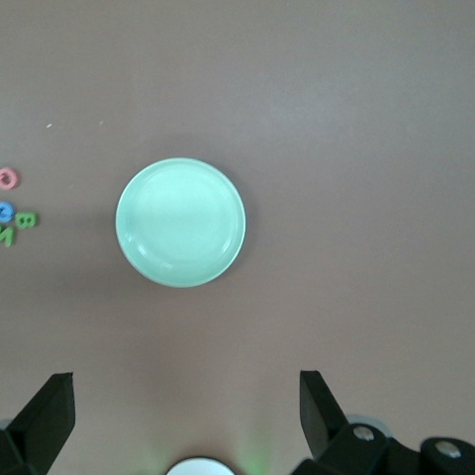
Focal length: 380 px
Q: will need to grip the green plate @ (180, 217), how wide is it
Reply in plain English.
A: The physical width of the green plate @ (180, 217) comes out to 0.198m.
